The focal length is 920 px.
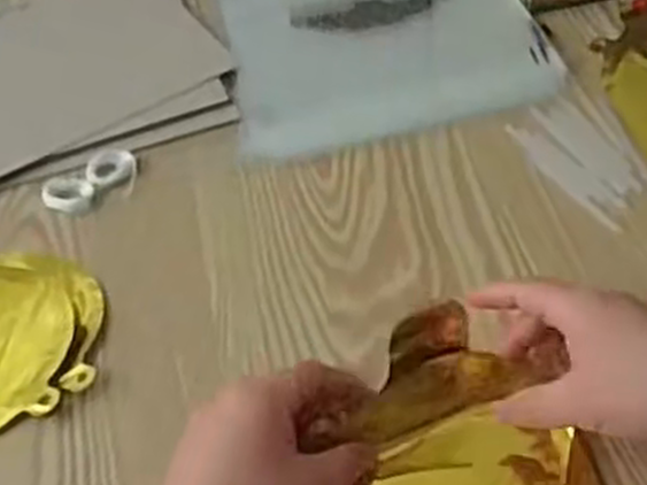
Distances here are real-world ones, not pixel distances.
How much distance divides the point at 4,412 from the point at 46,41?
0.287 meters

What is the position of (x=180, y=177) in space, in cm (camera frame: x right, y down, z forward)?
(-8.0, -4.1, 59.3)

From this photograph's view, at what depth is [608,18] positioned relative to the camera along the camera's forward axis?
2.070 feet

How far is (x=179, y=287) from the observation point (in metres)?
0.539

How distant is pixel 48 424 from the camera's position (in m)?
0.498

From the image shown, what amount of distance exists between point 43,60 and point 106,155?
10.9cm

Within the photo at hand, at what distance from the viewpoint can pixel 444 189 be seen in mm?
556

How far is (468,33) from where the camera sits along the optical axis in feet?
2.133

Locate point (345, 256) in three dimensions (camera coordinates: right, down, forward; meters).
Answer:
(0.016, 0.007, 0.537)

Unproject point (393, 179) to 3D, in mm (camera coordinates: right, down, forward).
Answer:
(46, -39, 567)

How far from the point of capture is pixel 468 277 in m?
0.511

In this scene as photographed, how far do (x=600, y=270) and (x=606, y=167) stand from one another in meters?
0.077

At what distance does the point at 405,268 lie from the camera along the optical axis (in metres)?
0.525

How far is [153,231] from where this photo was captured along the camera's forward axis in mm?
568

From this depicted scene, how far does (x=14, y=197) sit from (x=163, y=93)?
11.0 centimetres

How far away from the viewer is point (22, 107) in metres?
0.642

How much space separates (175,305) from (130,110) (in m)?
0.161

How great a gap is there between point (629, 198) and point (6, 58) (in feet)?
1.402
